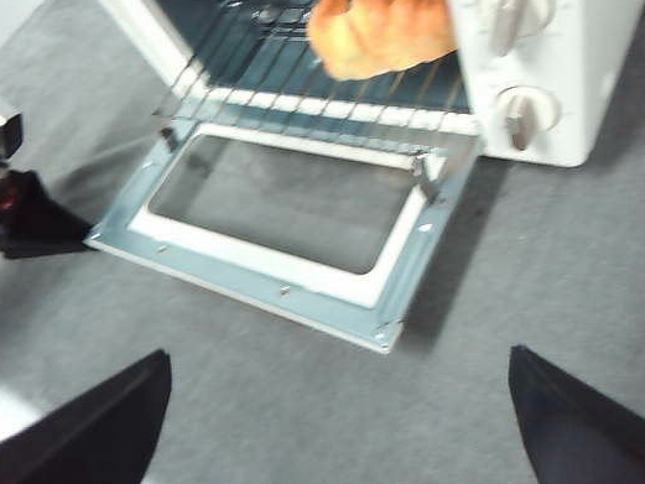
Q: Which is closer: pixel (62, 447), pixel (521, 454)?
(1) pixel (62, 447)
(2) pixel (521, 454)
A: 1
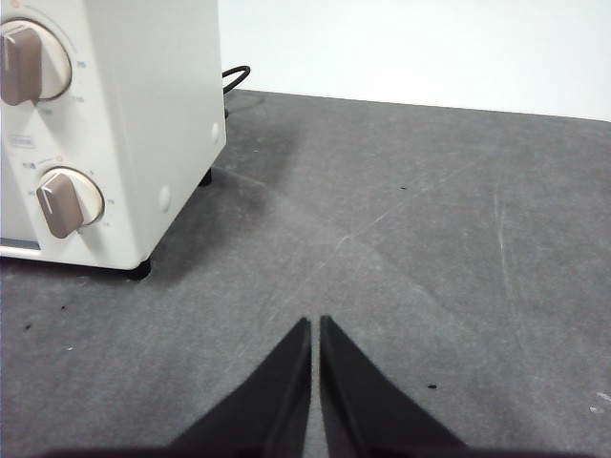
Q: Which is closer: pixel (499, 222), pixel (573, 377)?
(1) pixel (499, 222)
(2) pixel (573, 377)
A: 2
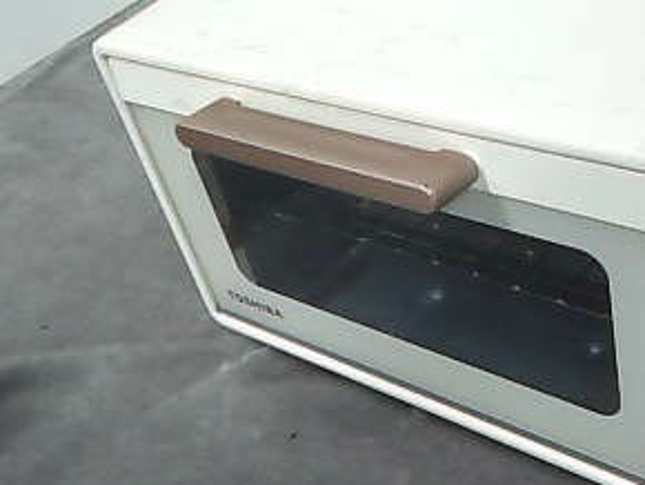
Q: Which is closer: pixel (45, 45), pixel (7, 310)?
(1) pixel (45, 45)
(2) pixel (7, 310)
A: 2
